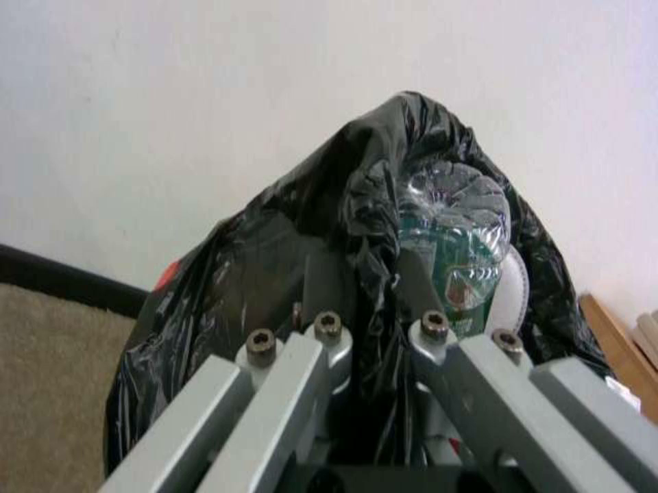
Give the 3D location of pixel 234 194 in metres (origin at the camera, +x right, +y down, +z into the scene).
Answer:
(-0.128, -0.054, 0.466)

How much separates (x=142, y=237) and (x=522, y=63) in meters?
0.549

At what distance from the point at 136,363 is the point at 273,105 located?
32.3 centimetres

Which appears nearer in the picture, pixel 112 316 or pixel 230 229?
pixel 230 229

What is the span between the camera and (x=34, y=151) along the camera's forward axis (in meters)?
0.387

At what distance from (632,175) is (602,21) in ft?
0.894

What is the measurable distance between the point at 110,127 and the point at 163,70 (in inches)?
3.41

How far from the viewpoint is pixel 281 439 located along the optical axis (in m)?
0.067

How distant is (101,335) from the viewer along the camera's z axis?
1.702ft

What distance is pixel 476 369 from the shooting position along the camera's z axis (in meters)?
0.078

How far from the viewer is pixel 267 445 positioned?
0.065 meters

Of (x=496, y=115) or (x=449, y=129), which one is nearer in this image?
(x=449, y=129)

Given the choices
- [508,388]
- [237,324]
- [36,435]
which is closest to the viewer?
[508,388]

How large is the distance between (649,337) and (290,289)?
103.3cm

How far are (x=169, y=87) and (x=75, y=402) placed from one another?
0.356m

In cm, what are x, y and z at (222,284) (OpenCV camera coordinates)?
(-4.5, 1.3, 14.5)

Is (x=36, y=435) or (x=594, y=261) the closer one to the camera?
(x=36, y=435)

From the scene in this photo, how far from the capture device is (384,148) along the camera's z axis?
0.133 metres

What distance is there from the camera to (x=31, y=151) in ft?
1.269

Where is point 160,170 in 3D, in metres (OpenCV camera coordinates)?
(-0.212, -0.073, 0.426)

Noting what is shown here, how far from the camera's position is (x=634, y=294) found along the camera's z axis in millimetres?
801

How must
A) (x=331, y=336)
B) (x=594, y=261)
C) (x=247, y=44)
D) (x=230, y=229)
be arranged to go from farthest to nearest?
1. (x=594, y=261)
2. (x=247, y=44)
3. (x=230, y=229)
4. (x=331, y=336)

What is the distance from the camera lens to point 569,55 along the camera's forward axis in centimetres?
43.5
